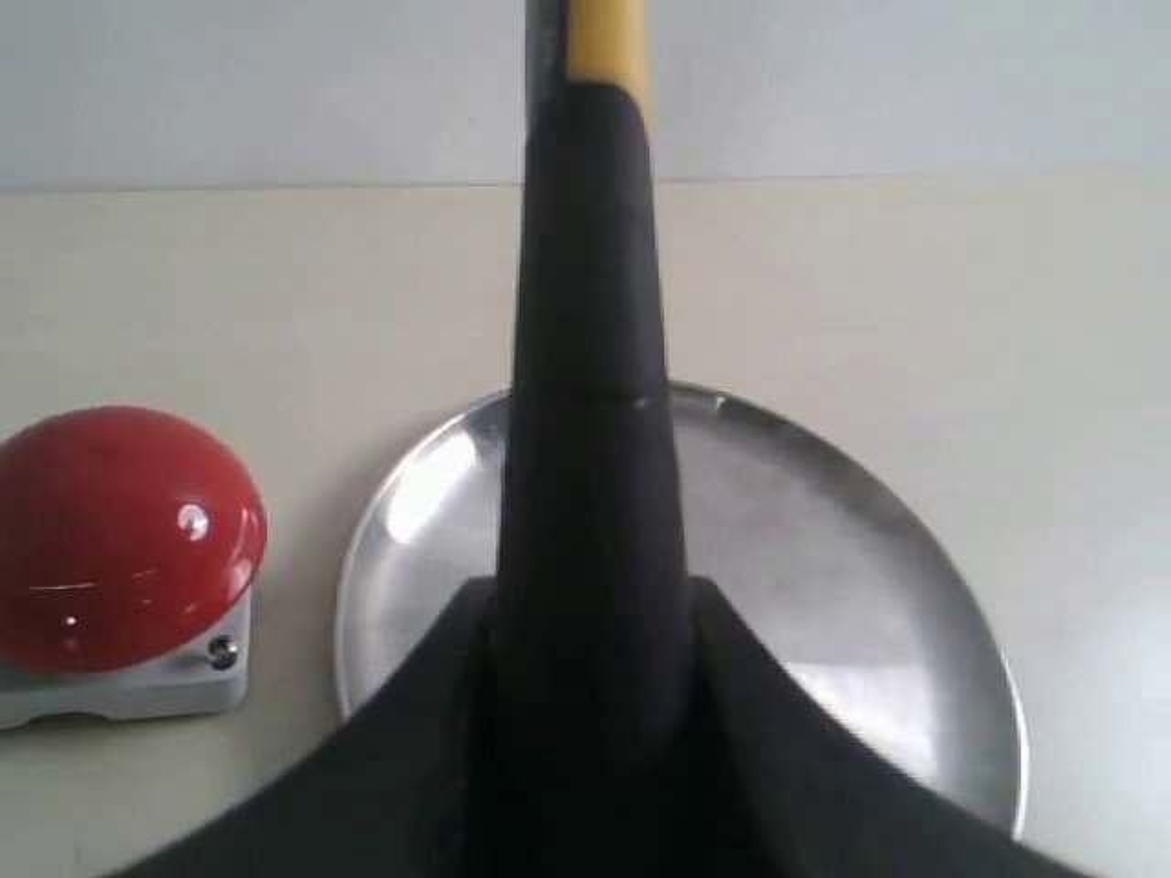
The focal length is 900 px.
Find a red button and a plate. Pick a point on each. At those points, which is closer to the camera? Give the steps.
Red button: pixel (116, 531), depth: about 26.4 cm
Plate: pixel (824, 569), depth: about 40.0 cm
Compare the depths: 26.4 < 40.0
Closer: red button
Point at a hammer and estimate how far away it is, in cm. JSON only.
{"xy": [586, 366], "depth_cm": 9.5}
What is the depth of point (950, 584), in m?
0.40
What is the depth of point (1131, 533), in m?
0.47
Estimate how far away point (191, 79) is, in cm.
43.7
